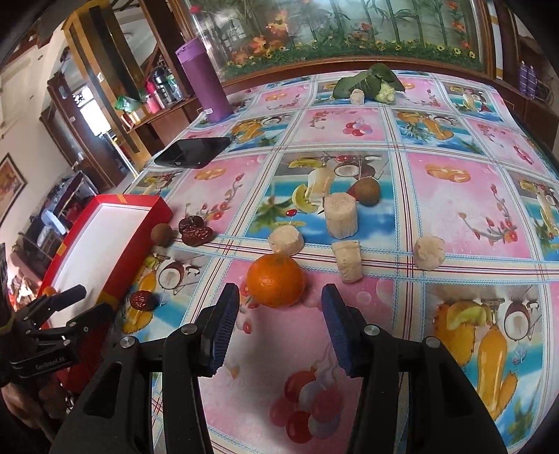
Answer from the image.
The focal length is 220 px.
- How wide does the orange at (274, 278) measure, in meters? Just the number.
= 0.035
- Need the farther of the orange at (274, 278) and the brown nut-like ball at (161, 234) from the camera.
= brown nut-like ball
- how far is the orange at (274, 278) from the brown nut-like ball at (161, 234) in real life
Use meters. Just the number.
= 0.142
